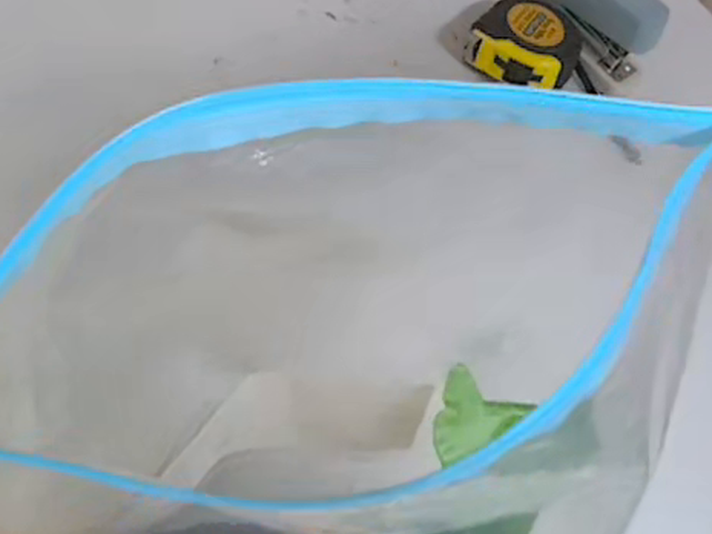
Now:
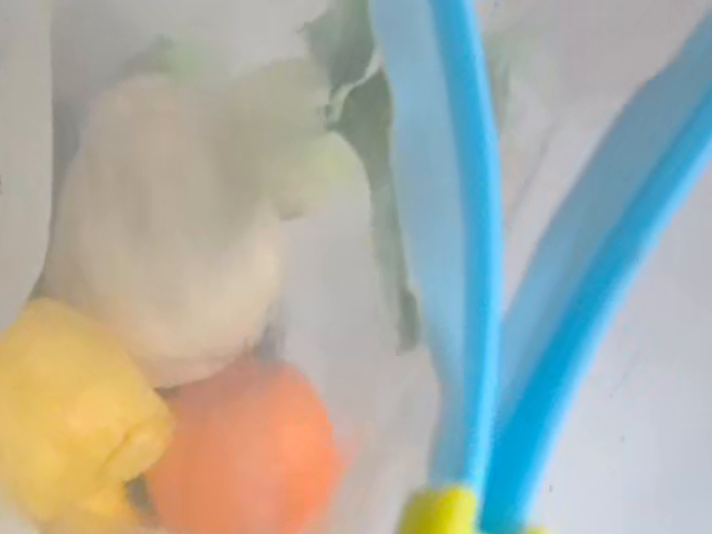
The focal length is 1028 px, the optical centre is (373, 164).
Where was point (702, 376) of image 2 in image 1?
out of view
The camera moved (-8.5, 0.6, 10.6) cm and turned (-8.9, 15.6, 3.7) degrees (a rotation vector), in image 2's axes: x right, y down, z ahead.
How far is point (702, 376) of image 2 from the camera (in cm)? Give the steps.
Same point in image 1: out of view, so can't triangulate
Depth by eye ≈ 51.2 cm
